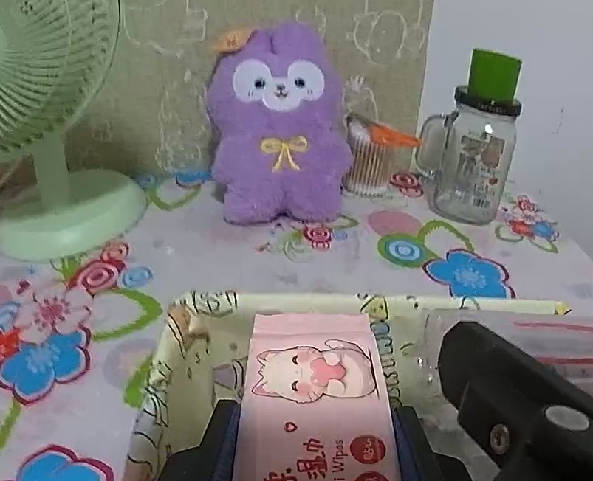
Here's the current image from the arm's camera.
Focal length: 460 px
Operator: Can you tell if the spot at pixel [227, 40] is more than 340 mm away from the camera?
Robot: Yes
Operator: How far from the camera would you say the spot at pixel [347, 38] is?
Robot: 49.4 cm
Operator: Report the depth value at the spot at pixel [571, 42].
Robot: 50.6 cm
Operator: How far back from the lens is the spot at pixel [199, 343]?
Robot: 19.2 cm
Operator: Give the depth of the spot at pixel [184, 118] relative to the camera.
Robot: 52.2 cm
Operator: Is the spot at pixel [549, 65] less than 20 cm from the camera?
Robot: No
